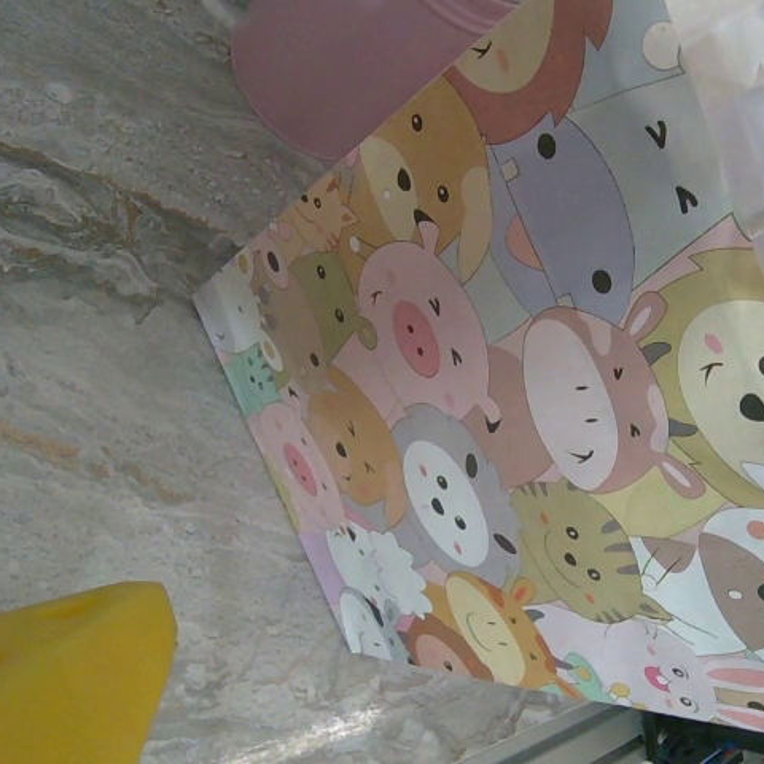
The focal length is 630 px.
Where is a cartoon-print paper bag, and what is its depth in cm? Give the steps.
Location: (510, 365)
Opposite edges: (410, 102), (650, 709)
Span in pixels = sqrt((650 - 410)^2 + (709 - 102)^2) = 653 px
Actual span ≈ 20.3 cm
Depth = focal length * actual span / span in pixels = 630 * 20.3 / 653 = 19.6 cm
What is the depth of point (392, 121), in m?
0.185
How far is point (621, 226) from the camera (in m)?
0.147
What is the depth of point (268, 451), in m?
0.321
